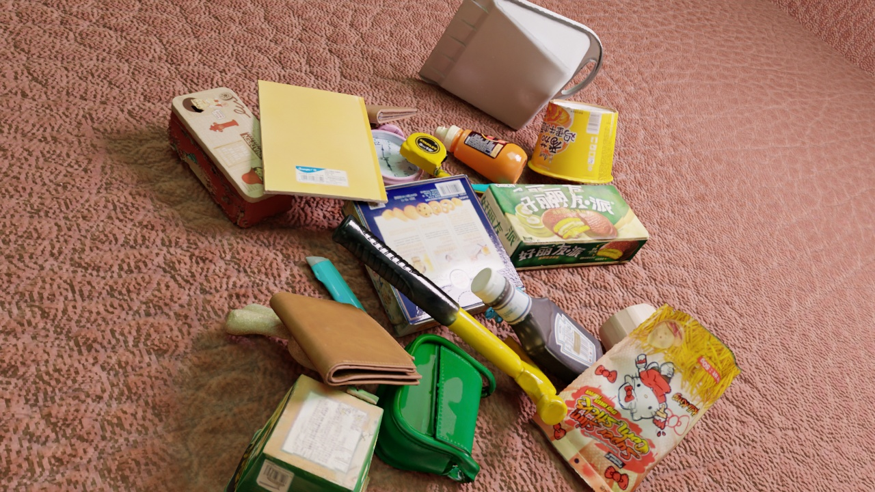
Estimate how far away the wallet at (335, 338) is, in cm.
59.1
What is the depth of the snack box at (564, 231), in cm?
91.5
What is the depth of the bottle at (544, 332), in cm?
72.9
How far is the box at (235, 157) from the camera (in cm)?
77.0
